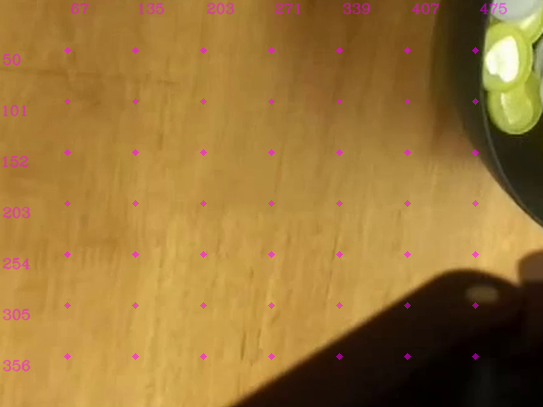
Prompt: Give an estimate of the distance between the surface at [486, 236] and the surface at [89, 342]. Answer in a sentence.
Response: They're about 17.8 cm apart.

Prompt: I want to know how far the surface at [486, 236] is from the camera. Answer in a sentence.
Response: That's 41.7 cm.

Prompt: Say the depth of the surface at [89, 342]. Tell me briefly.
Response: Estimated at 36.7 cm.

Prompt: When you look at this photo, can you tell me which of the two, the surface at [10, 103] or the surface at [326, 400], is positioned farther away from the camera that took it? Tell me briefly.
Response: The surface at [10, 103].

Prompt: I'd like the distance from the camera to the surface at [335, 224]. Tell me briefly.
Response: Depth: 38.7 cm.

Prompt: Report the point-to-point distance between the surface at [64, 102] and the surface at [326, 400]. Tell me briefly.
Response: Looks like 25.0 cm.

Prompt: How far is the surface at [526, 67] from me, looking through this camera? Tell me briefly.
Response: 38.1 cm from the camera.

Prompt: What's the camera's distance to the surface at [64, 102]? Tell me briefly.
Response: 33.2 cm.

